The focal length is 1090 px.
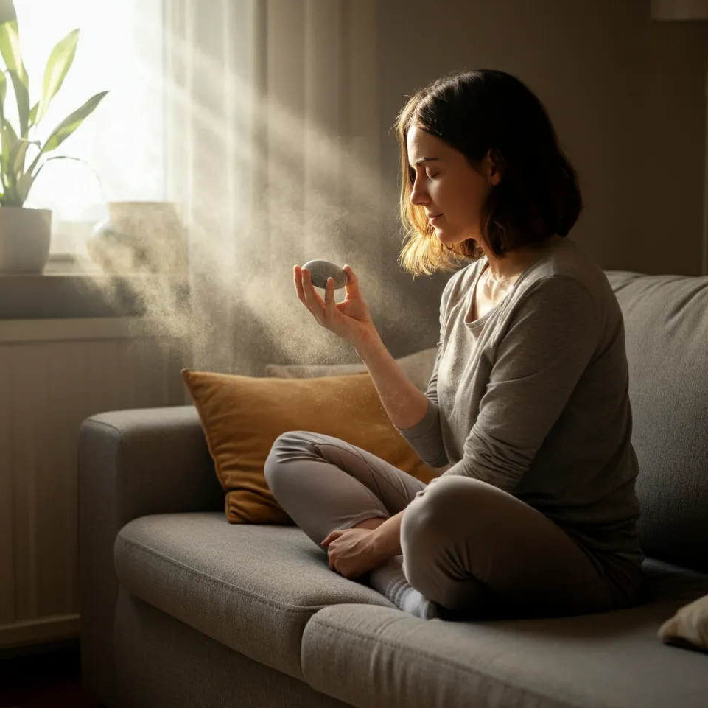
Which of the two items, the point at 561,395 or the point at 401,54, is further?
the point at 401,54

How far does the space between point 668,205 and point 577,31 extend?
648 mm

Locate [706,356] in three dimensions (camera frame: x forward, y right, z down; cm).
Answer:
(175, 56, 0)

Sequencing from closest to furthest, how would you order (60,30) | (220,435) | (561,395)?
(561,395) → (220,435) → (60,30)

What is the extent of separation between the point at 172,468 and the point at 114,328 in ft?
1.77

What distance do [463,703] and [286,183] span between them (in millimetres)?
1779

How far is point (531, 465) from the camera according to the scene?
1.55m

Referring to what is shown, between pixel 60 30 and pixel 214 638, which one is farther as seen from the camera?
pixel 60 30

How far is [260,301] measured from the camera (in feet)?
8.91

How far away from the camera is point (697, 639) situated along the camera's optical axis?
1.23 m

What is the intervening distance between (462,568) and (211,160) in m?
1.55

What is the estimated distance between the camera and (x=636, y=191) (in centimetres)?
354

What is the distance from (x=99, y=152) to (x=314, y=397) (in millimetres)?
906

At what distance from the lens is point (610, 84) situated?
136 inches

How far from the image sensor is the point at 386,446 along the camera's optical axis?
2200 mm

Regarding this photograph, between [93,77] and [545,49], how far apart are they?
1396mm

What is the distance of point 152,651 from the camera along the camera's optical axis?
1.95 metres

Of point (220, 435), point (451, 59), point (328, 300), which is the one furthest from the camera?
point (451, 59)

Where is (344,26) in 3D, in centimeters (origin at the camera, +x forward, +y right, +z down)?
(284, -2, -85)

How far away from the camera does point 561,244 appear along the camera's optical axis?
5.24 feet

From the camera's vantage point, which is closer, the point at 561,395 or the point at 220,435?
the point at 561,395

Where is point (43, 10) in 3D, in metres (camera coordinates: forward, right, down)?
(2.60, -0.74, -0.82)

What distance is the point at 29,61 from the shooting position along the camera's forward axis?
8.49 feet
